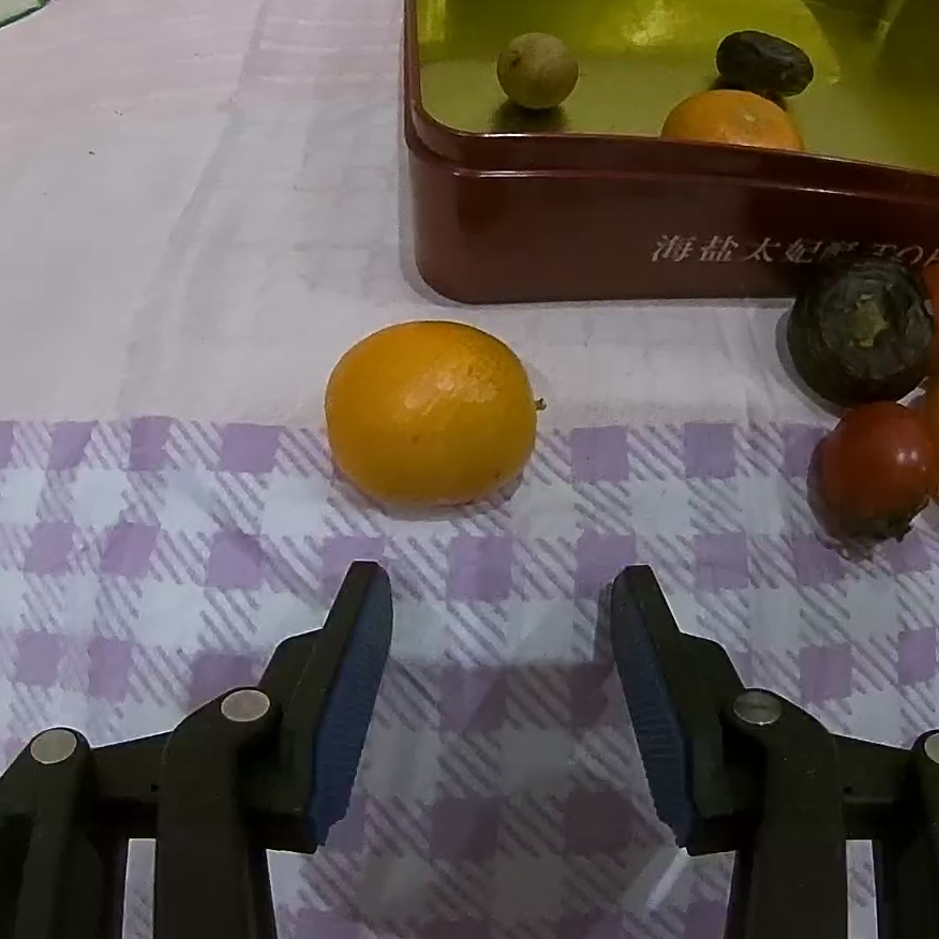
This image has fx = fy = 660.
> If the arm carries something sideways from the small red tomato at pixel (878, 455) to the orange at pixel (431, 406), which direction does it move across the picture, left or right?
left
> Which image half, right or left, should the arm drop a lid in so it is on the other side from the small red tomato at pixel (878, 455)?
left
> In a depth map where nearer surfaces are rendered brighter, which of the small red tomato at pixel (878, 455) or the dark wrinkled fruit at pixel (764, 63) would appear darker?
the dark wrinkled fruit
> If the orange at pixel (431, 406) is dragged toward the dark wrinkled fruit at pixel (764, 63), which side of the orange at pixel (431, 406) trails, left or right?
left
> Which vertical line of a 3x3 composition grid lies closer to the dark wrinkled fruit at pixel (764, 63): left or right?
right
